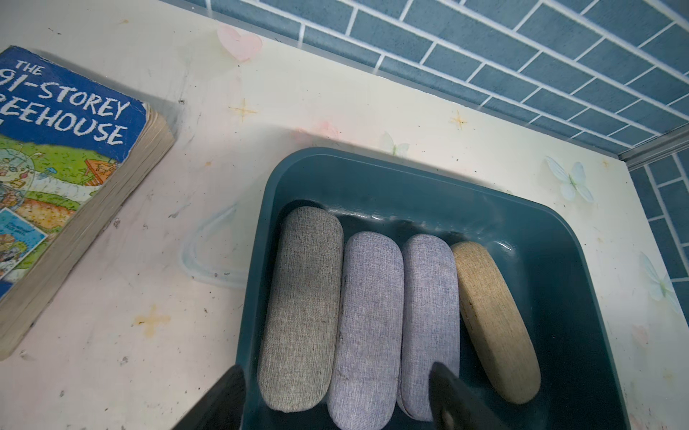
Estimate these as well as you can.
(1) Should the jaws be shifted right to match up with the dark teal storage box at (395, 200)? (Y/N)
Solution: Y
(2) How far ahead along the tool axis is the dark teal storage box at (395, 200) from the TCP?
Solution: 0.185 m
